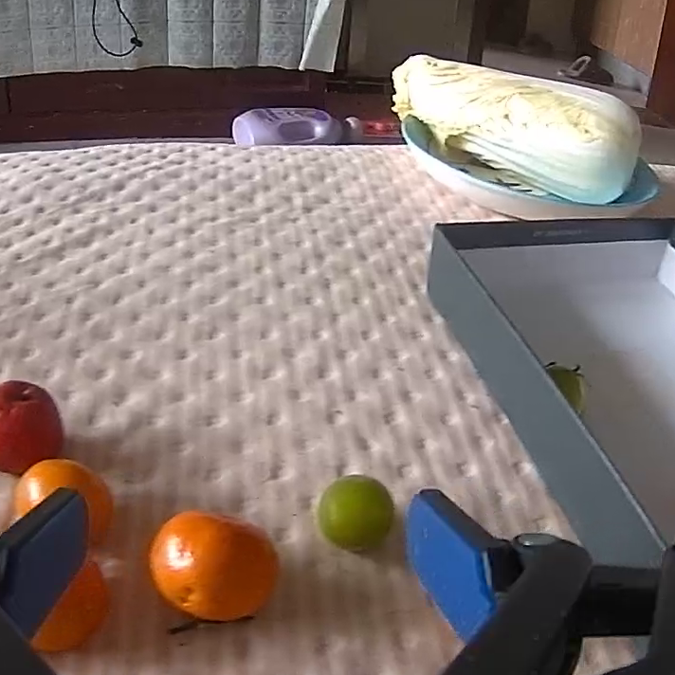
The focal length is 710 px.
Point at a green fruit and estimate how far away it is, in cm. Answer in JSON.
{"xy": [354, 511], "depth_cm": 22.9}
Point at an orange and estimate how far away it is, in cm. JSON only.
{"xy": [211, 566], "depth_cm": 19.8}
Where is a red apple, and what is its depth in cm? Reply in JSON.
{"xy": [16, 416], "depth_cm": 25.1}
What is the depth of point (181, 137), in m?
1.788
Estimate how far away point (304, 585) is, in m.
0.229
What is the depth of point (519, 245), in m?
0.369
